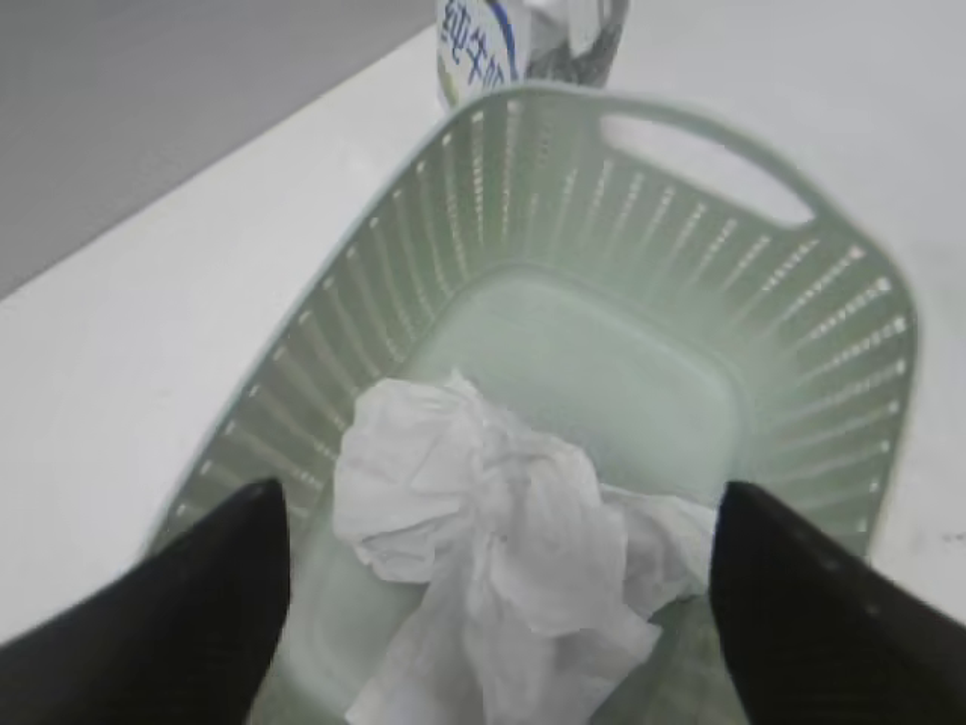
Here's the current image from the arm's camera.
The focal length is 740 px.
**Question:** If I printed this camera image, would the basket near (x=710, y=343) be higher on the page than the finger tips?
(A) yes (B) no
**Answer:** (A) yes

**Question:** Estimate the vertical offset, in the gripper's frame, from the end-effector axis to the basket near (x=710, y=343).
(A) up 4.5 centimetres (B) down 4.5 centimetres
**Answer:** (B) down 4.5 centimetres

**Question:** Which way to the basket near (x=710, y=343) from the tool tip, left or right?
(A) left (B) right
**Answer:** (B) right

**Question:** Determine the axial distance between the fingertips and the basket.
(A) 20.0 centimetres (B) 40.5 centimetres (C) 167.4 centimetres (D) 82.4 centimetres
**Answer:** (A) 20.0 centimetres

